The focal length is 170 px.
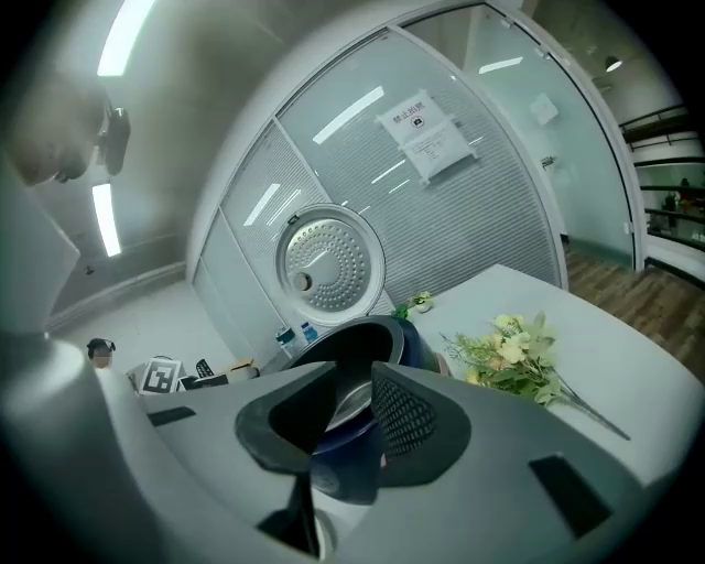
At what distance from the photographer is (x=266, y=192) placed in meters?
1.201

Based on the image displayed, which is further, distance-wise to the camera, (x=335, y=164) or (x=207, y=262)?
(x=207, y=262)

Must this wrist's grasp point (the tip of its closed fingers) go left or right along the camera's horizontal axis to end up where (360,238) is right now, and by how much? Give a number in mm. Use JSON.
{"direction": "right", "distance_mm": 28}

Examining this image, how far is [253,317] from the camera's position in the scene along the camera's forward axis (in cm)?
188.5

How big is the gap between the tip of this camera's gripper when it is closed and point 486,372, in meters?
0.284

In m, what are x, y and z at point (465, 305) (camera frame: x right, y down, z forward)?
(0.402, 0.086, 0.509)

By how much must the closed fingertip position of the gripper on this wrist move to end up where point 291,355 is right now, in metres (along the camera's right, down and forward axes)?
(-0.216, 0.231, 0.479)

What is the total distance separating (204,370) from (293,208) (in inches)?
77.72

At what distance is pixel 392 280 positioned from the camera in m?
1.041

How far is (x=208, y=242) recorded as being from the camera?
1.834 metres

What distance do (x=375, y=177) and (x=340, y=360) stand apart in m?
0.959

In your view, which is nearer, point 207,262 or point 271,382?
point 271,382

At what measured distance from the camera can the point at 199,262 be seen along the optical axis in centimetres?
214.5

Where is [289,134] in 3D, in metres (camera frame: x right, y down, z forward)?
(-0.448, -1.079, 0.952)

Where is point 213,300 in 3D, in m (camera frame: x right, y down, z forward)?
(-2.277, 0.319, 2.306)

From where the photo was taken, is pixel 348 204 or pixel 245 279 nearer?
pixel 348 204

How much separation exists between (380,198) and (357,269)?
74.1 cm

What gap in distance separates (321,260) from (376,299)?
14.5 cm

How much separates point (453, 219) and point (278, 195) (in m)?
1.231

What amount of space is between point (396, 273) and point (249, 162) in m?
1.577

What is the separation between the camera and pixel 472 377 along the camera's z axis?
0.232 meters

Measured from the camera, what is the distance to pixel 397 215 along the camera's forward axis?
900 millimetres

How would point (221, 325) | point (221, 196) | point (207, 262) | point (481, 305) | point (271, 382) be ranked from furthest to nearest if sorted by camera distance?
point (221, 325) → point (207, 262) → point (221, 196) → point (481, 305) → point (271, 382)

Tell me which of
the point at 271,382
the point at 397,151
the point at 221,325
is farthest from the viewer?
the point at 221,325

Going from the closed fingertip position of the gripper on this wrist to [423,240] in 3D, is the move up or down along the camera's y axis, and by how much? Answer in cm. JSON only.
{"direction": "up", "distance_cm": 28.4}

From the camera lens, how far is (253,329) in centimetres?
198.8

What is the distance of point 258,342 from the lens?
2.061 meters
